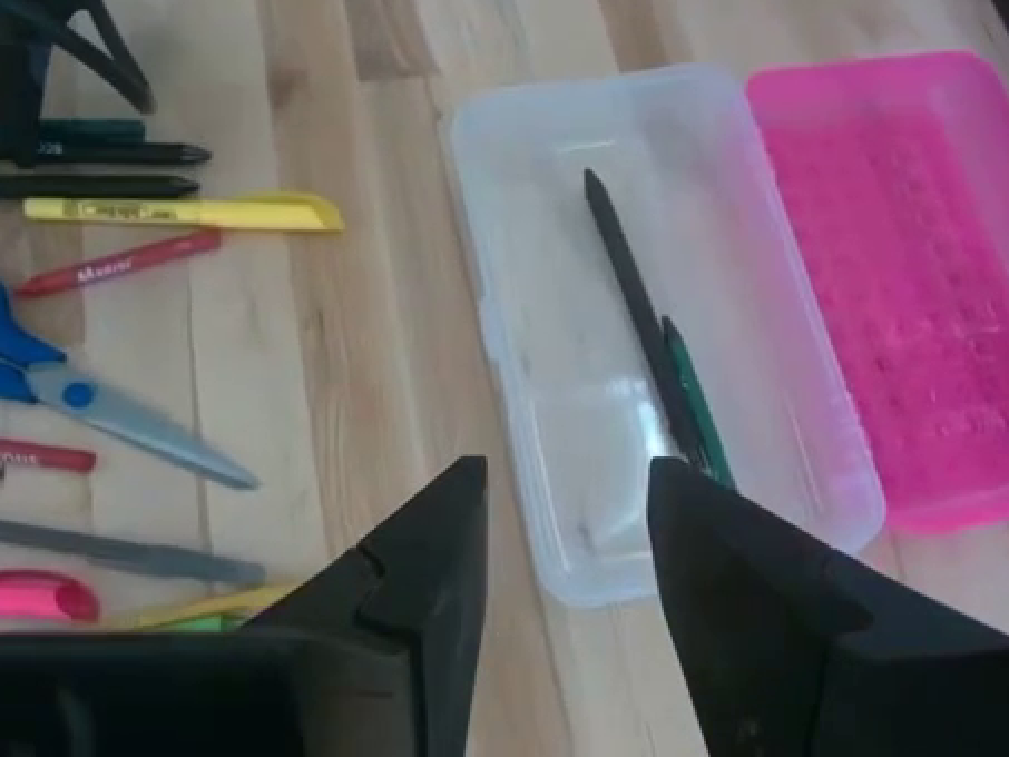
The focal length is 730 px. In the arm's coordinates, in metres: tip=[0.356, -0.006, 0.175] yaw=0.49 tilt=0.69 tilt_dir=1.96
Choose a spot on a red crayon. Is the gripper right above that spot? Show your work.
Red crayon: pixel (174, 248)
Going straight down, the gripper lands at: (487, 561)
Error right in the picture ≈ -0.139 m
Error up in the picture ≈ 0.130 m
Picture right, in the arm's axes = (cos(yaw), sin(yaw)) = (cos(0.49), sin(0.49)) = (0.882, 0.471)
Picture up, in the arm's axes = (-sin(yaw), cos(yaw)) = (-0.471, 0.882)
Move = error right · picture right + error up · picture up = -0.139 · (0.882, 0.471) + 0.130 · (-0.471, 0.882) = (-0.184, 0.049) m
New position = tip + move = (0.356, -0.006) + (-0.184, 0.049) = (0.172, 0.043) m
Distance to move = √((-0.184)² + 0.049²) = 0.190 m
Lined up (within 0.02 m)? 0.190 ≥ 0.02, so no
